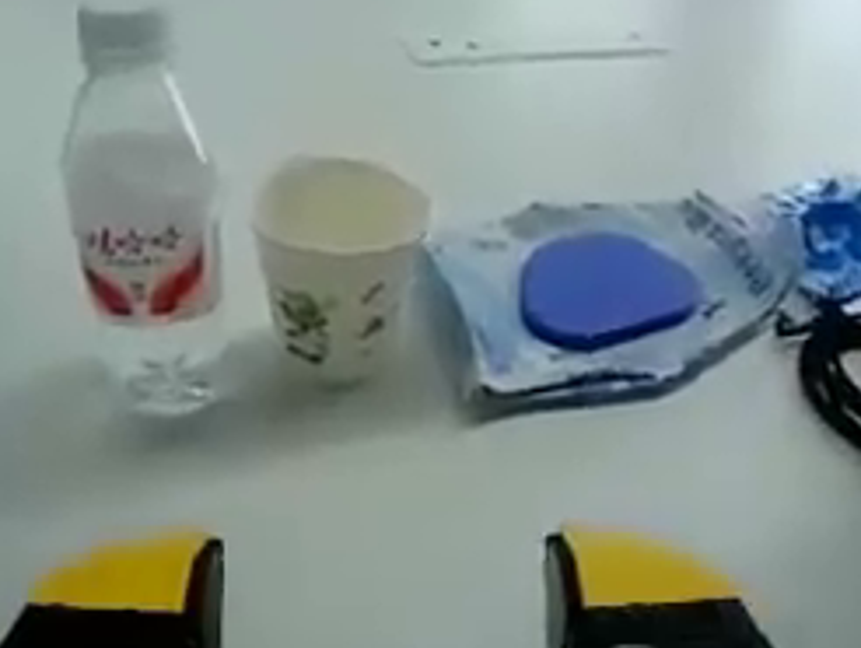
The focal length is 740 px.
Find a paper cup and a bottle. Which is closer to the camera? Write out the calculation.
Paper cup: at (337, 222), depth ≈ 32.3 cm
Bottle: at (134, 162), depth ≈ 22.8 cm
Comparison: 22.8 < 32.3
Closer: bottle
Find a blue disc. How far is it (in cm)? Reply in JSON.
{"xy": [600, 292], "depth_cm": 37.0}
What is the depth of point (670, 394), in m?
0.33
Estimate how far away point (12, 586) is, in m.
0.22
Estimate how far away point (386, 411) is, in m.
0.31
